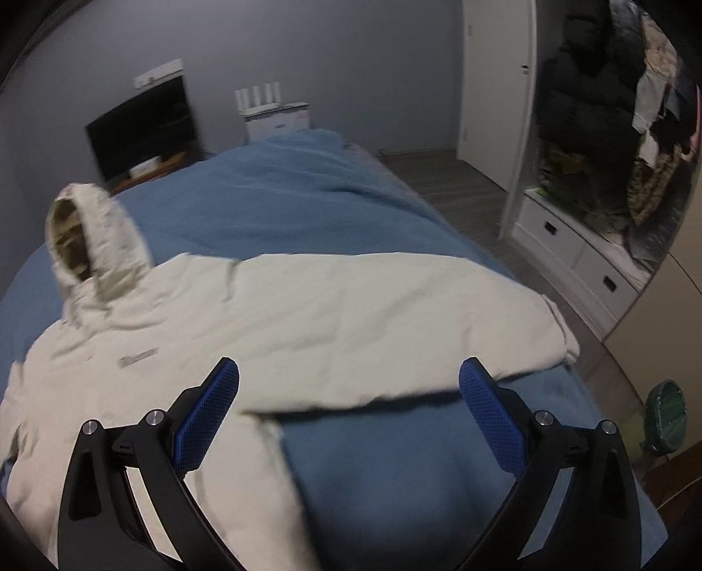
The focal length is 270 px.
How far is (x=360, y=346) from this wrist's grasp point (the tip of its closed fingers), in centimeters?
12.0

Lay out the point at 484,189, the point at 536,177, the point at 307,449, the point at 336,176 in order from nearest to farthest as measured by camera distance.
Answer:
the point at 307,449, the point at 336,176, the point at 536,177, the point at 484,189

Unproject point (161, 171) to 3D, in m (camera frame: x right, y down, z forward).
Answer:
(-1.018, -0.624, 1.100)

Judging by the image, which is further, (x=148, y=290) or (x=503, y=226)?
(x=503, y=226)

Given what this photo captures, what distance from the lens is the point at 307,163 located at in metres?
0.535

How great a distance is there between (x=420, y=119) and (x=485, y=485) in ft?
7.313

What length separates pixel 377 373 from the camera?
23.1 centimetres

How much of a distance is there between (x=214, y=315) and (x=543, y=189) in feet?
4.546

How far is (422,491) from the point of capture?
17.4 centimetres

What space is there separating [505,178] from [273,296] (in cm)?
198.1

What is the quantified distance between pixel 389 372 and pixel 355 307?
7.6 cm

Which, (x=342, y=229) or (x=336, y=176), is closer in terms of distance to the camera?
(x=342, y=229)

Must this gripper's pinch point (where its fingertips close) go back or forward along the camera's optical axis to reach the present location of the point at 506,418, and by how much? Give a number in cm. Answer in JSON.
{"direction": "back", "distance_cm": 6.2}

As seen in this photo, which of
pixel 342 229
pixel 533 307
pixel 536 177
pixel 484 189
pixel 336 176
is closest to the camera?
pixel 533 307

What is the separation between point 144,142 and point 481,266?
178.7 centimetres

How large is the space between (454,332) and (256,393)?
0.196 metres

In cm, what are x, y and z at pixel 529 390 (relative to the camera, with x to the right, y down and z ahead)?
(17.8, 10.2, 21.0)

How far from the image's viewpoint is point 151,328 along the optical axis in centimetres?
27.6

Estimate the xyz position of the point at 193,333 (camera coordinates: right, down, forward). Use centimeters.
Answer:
(-17.4, 5.2, 26.1)

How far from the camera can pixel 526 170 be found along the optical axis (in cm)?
94.9

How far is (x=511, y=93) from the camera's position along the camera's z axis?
1224 mm

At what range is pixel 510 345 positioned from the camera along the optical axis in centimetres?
23.7

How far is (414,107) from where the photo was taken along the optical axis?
169.2 centimetres

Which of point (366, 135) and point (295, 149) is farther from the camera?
point (366, 135)

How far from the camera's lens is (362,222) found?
0.387 metres

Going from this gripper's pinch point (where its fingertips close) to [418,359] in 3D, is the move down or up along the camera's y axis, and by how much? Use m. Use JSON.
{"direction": "down", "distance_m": 0.030}

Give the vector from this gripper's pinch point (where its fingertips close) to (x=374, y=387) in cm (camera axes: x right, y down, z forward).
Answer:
(2.1, 5.1, 9.4)
